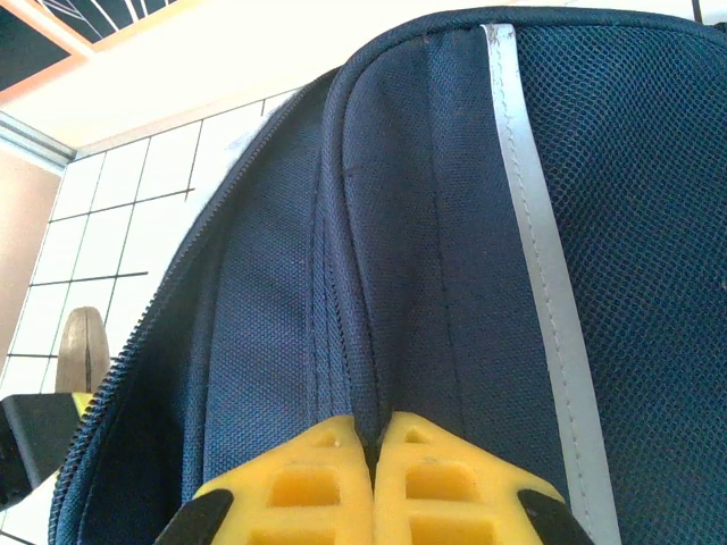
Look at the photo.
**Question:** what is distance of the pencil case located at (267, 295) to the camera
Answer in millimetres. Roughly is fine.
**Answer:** 120 millimetres

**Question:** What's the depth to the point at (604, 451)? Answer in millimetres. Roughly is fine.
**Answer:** 113 millimetres

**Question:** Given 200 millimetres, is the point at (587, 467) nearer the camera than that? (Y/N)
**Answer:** Y

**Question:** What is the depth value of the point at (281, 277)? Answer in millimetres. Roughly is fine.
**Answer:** 120 millimetres

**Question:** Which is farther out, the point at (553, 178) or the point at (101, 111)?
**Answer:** the point at (101, 111)

